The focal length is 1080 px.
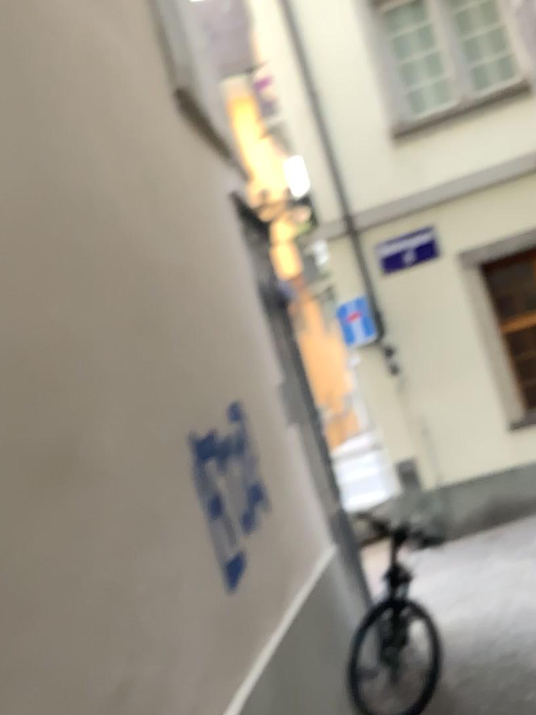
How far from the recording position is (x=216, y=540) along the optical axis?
13.5ft

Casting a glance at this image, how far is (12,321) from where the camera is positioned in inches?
97.6

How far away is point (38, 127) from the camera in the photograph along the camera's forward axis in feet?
10.4

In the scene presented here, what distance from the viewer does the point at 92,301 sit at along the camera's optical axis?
3.23 m

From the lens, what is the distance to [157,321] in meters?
4.08

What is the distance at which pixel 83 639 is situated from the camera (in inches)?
91.7

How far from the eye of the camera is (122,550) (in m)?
2.80

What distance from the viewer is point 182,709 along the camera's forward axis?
292 cm

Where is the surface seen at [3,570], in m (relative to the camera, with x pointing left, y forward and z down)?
(0.49, 2.02, 0.39)

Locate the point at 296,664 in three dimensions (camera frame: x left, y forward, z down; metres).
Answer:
(-0.12, 4.70, 1.34)

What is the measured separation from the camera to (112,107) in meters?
4.51
